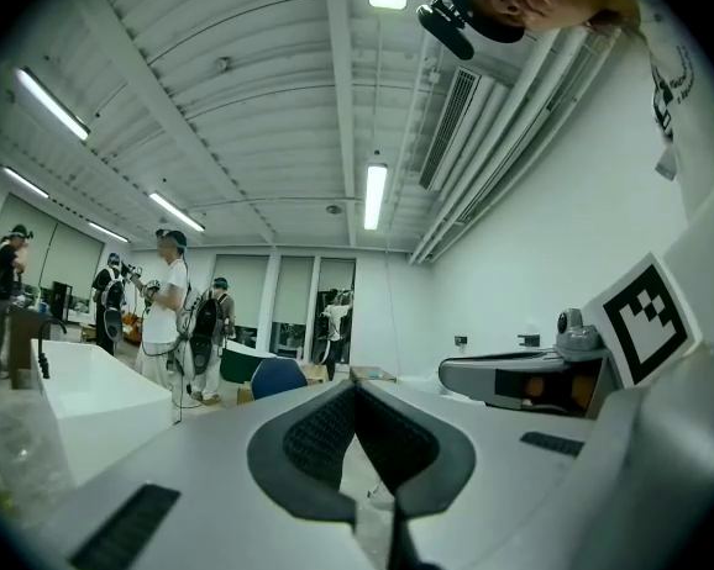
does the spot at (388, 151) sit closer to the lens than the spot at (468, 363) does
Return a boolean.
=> False
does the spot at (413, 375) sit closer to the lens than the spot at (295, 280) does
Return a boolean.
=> True
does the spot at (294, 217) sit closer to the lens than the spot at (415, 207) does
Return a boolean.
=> False
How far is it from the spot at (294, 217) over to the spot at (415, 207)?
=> Roughly 2.00 metres in a straight line.
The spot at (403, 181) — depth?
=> Approximately 2.16 metres.
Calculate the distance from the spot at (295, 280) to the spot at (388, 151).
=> My estimate is 2.93 metres.
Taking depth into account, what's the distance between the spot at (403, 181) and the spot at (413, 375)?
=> My estimate is 2.77 metres.
